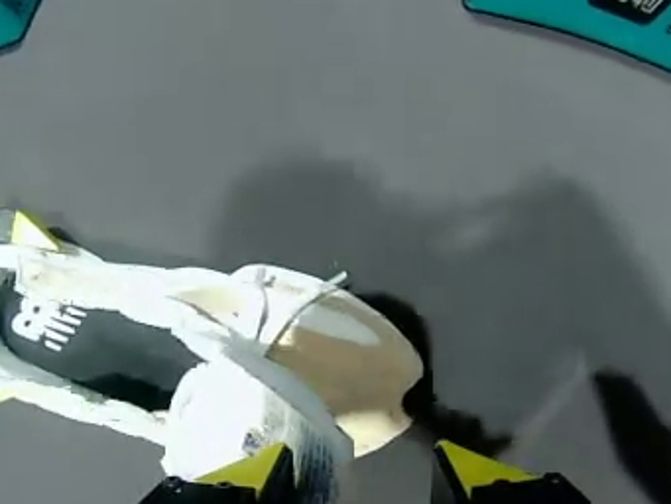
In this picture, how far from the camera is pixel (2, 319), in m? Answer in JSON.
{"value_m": 0.21}

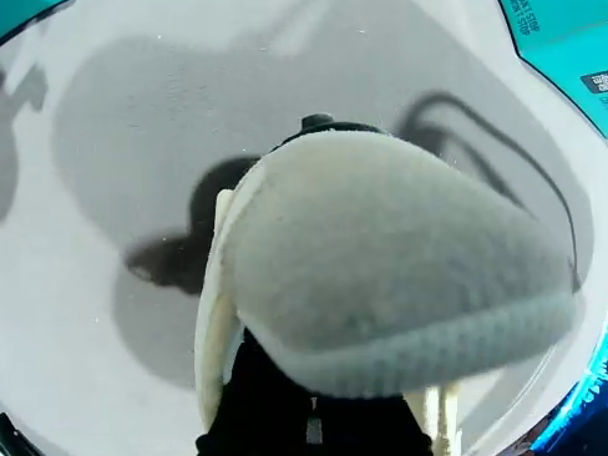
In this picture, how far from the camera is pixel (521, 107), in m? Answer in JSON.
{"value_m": 0.16}

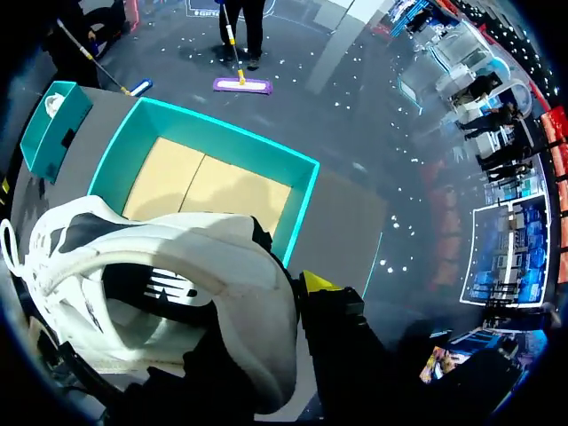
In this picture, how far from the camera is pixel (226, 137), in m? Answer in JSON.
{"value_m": 0.29}

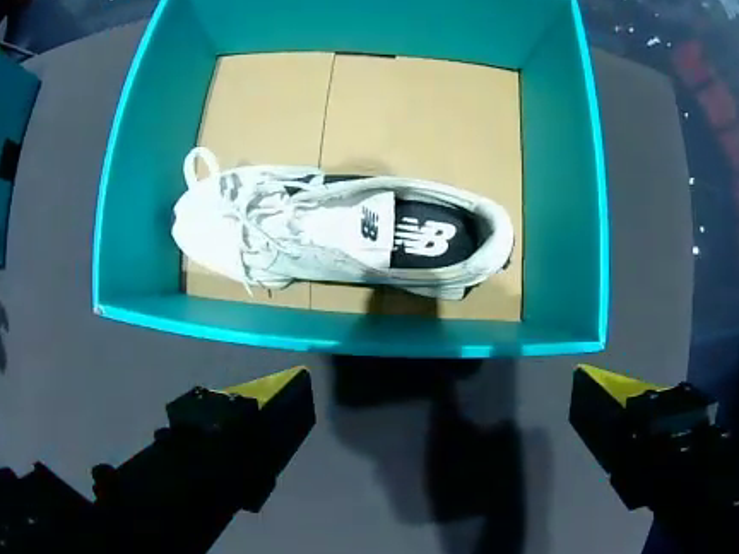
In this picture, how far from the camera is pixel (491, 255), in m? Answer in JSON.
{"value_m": 0.22}

